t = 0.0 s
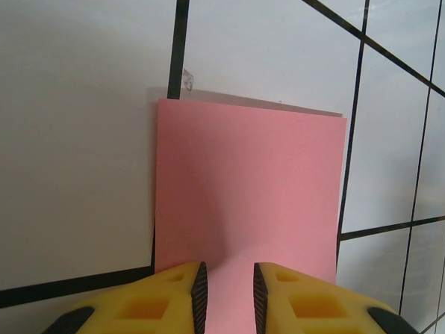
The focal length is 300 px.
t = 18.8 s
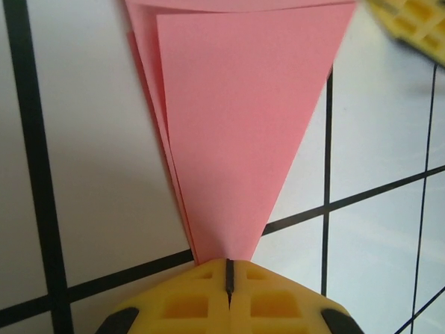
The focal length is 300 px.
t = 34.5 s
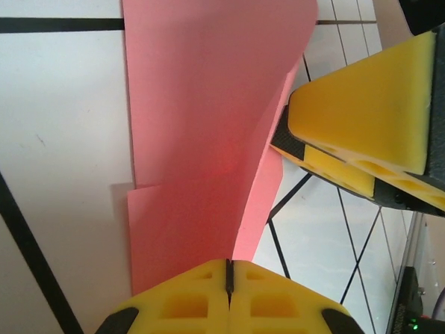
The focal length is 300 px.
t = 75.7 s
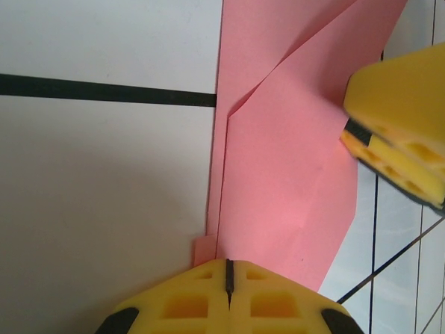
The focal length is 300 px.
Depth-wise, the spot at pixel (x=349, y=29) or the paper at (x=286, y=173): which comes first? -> The paper at (x=286, y=173)
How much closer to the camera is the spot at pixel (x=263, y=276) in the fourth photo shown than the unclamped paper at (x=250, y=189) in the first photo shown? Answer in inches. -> 1 in
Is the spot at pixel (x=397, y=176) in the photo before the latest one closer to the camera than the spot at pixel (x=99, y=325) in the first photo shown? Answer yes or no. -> No
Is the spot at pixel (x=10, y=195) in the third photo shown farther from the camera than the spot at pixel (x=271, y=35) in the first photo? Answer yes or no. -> No
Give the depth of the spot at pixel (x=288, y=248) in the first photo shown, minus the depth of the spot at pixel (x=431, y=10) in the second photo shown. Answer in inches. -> 1 in
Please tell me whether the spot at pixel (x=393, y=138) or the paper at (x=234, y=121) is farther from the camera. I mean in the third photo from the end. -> The spot at pixel (x=393, y=138)
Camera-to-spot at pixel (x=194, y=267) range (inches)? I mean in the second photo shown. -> Around 4 in
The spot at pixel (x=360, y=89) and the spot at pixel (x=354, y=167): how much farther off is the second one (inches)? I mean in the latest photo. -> Around 2 in
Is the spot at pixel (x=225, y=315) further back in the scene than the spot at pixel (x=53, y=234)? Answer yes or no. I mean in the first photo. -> Yes
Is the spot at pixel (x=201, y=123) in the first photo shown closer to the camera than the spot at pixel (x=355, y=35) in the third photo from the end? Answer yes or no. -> Yes
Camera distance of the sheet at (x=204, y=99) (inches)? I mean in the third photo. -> Around 5 in
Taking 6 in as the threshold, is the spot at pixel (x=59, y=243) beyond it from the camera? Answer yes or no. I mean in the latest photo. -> No
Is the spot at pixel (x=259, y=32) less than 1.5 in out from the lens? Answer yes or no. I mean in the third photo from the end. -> No
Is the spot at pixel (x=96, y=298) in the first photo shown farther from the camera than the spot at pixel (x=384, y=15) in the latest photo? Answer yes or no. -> No
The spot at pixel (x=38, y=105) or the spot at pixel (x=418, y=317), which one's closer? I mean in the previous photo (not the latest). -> The spot at pixel (x=38, y=105)
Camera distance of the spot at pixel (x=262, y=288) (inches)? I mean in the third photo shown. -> Around 3 in
